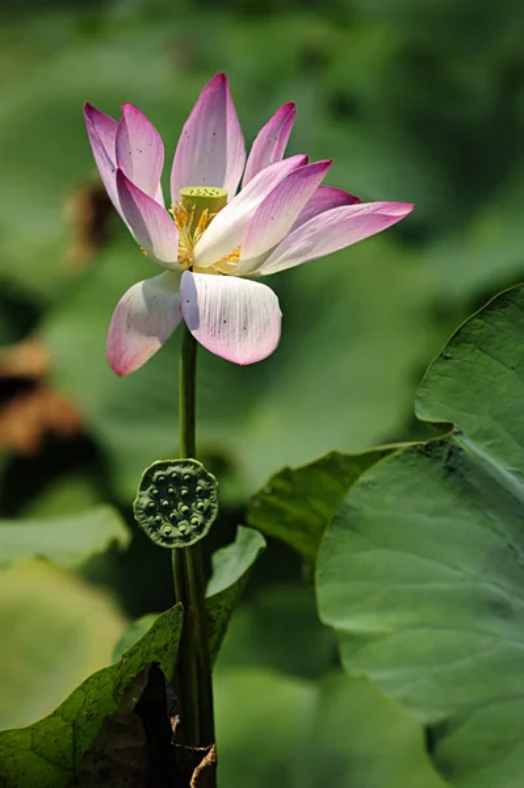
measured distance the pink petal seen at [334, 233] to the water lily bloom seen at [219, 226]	7.4 cm
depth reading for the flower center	111.2 cm
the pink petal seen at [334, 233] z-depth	107.1 cm
